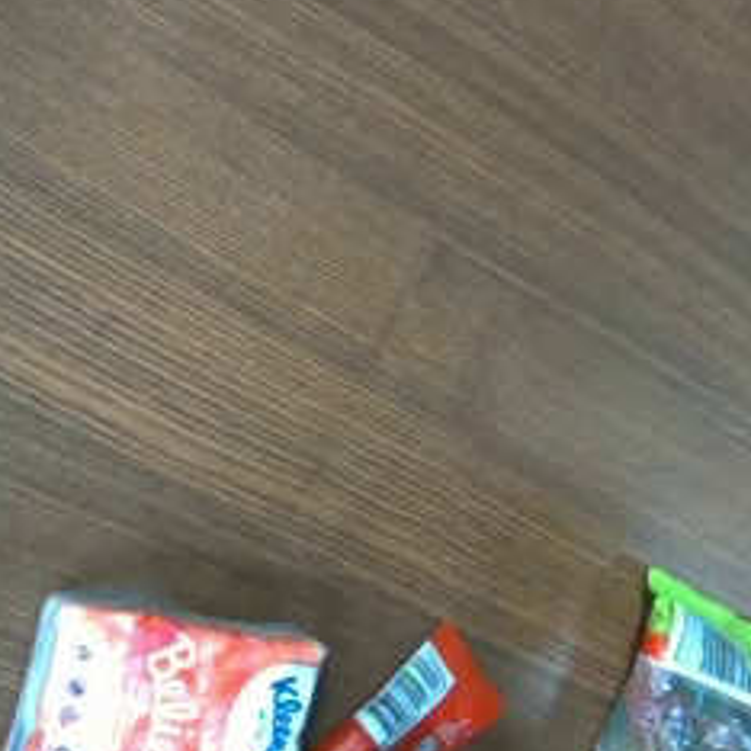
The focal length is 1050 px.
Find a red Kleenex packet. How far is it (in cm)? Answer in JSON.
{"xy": [168, 694], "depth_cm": 26.0}
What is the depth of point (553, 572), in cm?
33.9
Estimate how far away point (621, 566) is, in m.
0.35
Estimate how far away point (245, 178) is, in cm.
30.1
